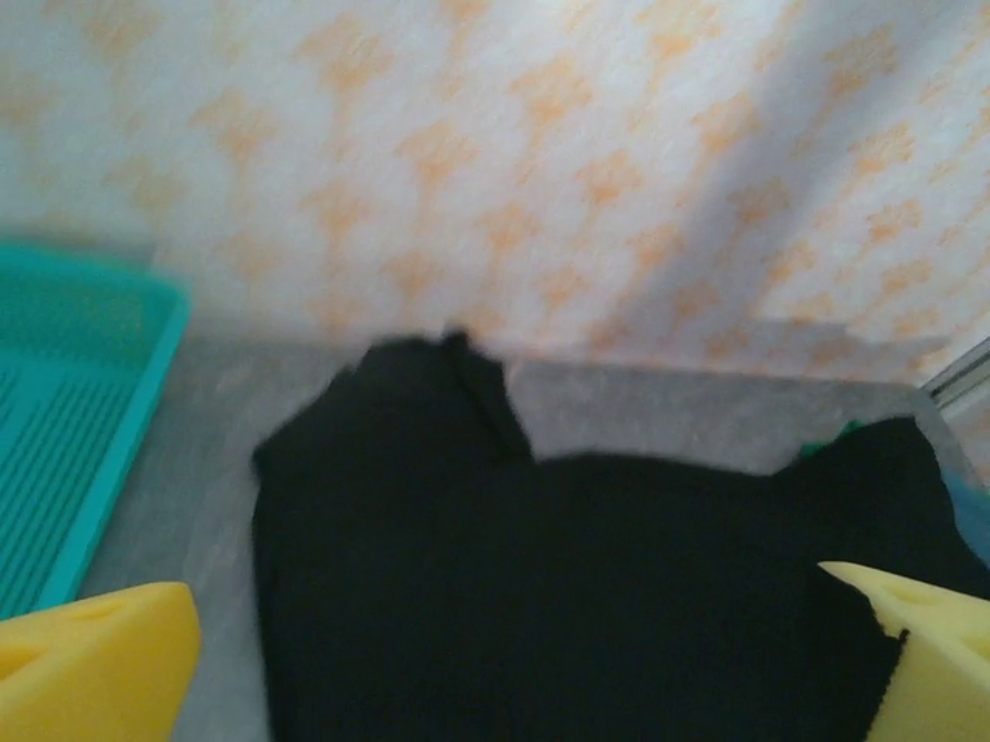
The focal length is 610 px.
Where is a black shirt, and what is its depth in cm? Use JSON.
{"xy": [588, 588], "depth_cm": 49.4}
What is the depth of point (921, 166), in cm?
49.9
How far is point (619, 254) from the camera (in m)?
0.551
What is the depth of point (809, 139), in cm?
46.9
